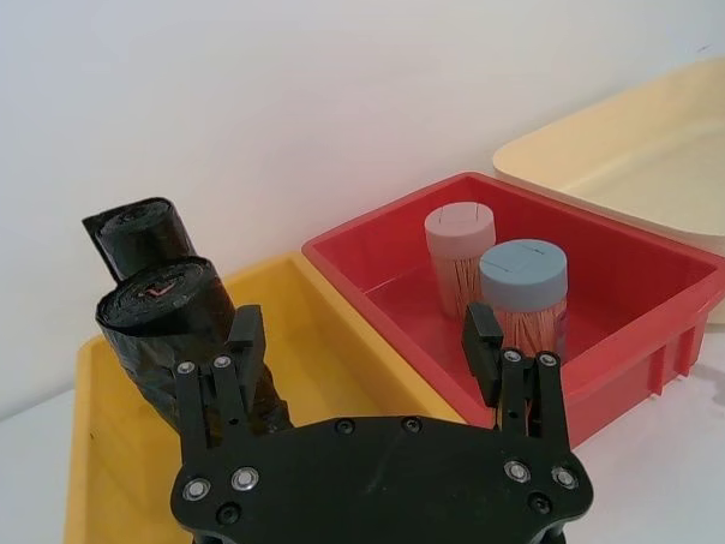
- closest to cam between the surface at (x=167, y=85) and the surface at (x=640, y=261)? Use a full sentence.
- Comparing how far the surface at (x=167, y=85) and the surface at (x=640, y=261) are from the camera, the nearer is the surface at (x=640, y=261).
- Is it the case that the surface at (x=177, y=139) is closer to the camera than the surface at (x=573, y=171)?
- yes
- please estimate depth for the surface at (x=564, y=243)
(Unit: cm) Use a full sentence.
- The surface at (x=564, y=243) has a depth from the camera of 35.0 cm.
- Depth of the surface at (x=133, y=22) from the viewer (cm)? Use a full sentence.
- The range from the camera to the surface at (x=133, y=22) is 34.6 cm.
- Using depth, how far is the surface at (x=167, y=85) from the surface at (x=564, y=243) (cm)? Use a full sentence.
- The Euclidean distance from the surface at (x=167, y=85) to the surface at (x=564, y=243) measures 32.9 cm.
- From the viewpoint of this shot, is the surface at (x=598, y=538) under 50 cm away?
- yes
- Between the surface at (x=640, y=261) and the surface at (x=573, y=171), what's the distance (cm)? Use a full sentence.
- The direct distance between the surface at (x=640, y=261) and the surface at (x=573, y=171) works out to 22.6 cm.
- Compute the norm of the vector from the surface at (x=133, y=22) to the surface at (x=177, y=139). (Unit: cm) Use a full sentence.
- As the crow flies, the surface at (x=133, y=22) to the surface at (x=177, y=139) is 8.8 cm.
